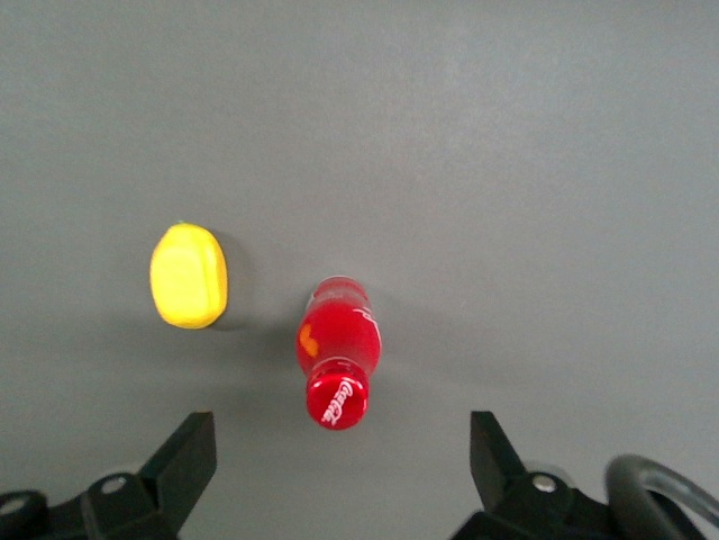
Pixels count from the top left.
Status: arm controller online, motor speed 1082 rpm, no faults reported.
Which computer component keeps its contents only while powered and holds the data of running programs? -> RAM
How far back from the lens is the spot at pixel (48,497)? Answer in centimetres. Round it. -> I'd estimate 37 centimetres.
How far back from the lens is the spot at pixel (24,195)? Answer in centimetres. Round it. -> I'd estimate 33 centimetres.
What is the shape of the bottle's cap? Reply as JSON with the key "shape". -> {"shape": "round"}
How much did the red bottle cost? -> Can't tell from the photo
I want the one farther from the camera, the spot at pixel (90,434) or the coke bottle at (337,353). -> the spot at pixel (90,434)
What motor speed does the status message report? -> 1082 rpm
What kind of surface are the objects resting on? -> A plain, smooth grey surface
